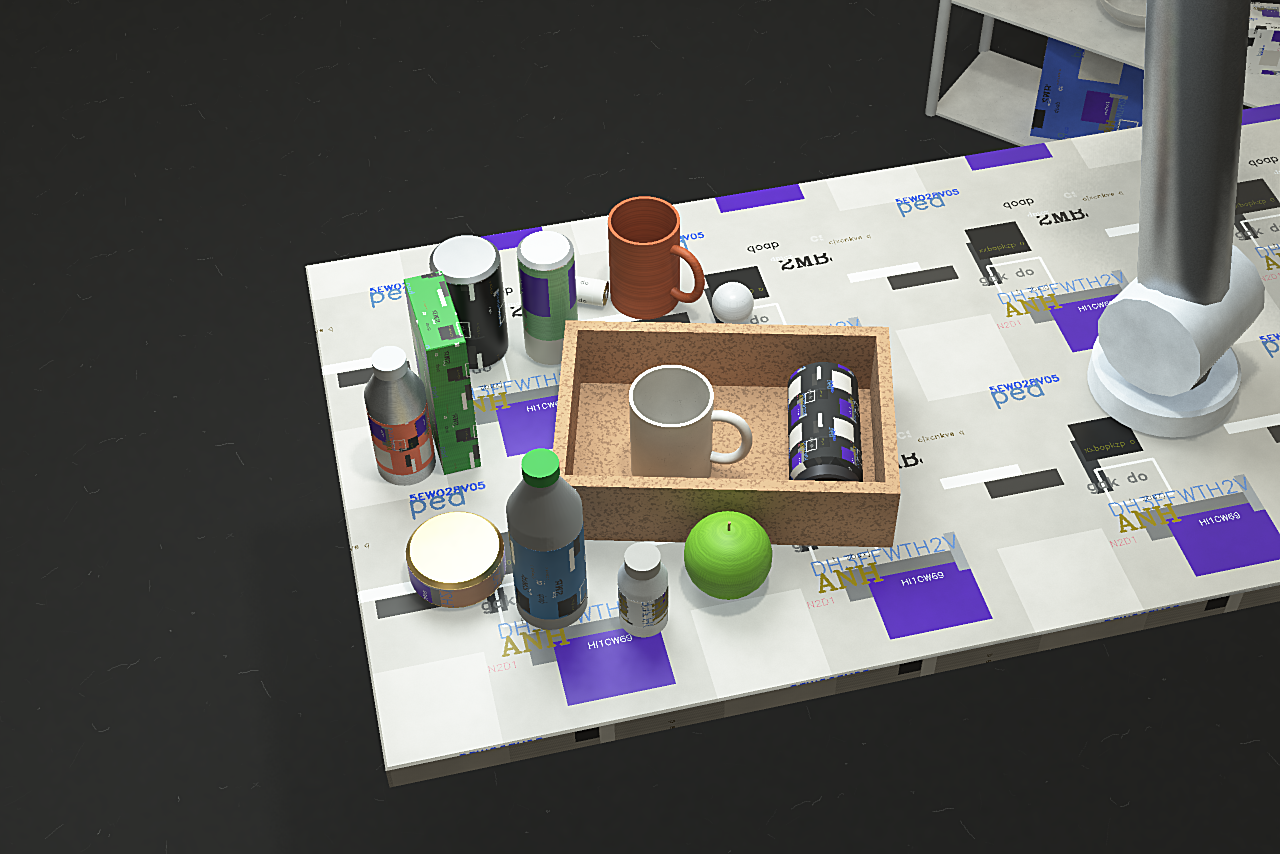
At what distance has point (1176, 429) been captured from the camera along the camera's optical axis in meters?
1.644

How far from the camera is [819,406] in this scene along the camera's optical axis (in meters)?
1.597

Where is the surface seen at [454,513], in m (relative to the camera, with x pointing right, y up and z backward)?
(-0.163, -0.076, -1.564)

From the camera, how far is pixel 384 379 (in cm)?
154.3

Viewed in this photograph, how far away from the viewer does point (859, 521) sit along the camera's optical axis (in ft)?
5.087

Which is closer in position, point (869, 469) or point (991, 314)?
point (869, 469)

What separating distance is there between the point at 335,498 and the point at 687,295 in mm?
849

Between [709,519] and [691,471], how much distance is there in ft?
0.278

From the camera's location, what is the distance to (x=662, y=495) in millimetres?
1535

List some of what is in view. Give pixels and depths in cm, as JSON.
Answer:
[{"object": "bottle", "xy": [399, 419], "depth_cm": 156.4}, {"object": "mug", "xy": [651, 264], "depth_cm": 171.4}]

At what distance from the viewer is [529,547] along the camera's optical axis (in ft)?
4.727

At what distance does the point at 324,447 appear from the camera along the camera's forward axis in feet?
8.151

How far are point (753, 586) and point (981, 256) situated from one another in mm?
508

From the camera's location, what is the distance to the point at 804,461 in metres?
1.564

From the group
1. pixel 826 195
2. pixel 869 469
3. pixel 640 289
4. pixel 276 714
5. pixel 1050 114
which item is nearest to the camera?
pixel 869 469

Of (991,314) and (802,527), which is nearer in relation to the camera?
(802,527)

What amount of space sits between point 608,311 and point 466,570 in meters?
0.368

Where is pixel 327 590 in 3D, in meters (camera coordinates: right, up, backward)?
(-0.406, -0.213, -2.320)
